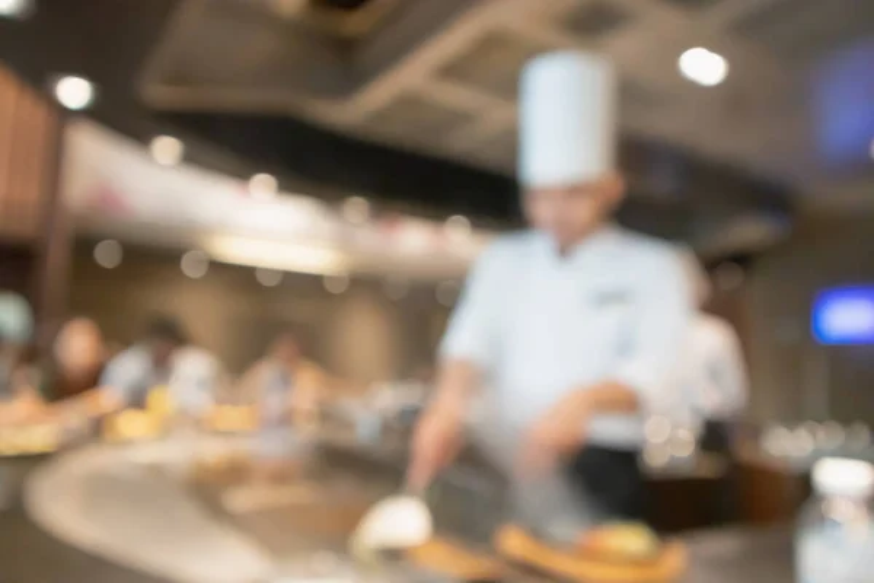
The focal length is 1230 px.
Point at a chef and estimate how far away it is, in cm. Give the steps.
Position in the image: (561, 309)
Opposite edges: (548, 471), (587, 56)
Apparent span = √((587 - 548)² + (471 - 56)²) = 417 px
Real span ≈ 88.4 cm
Distance from the camera = focal length × real span / apparent span = 1230 × 88.4 / 417 = 260.7 cm
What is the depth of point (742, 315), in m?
3.019
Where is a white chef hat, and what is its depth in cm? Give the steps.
Position in the image: (567, 120)
Opposite edges: (558, 185), (576, 51)
Apparent span = √((576 - 558)² + (185 - 51)²) = 135 px
Real span ≈ 28.9 cm
Distance from the camera = focal length × real span / apparent span = 1230 × 28.9 / 135 = 263.3 cm
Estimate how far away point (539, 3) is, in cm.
292.1
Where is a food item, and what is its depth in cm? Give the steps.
Position in the image: (621, 542)
Opposite edges: (580, 542), (660, 544)
Apparent span = √((660 - 580)² + (544 - 542)²) = 80 px
Real span ≈ 15.5 cm
Distance from the camera = focal length × real span / apparent span = 1230 × 15.5 / 80 = 238.3 cm
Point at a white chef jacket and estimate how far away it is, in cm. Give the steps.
Position in the image: (574, 325)
Opposite edges: (446, 334), (691, 314)
Apparent span = √((691 - 446)² + (334 - 314)²) = 246 px
Real span ≈ 52.1 cm
Distance from the camera = focal length × real span / apparent span = 1230 × 52.1 / 246 = 260.5 cm
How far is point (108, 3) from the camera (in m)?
3.455
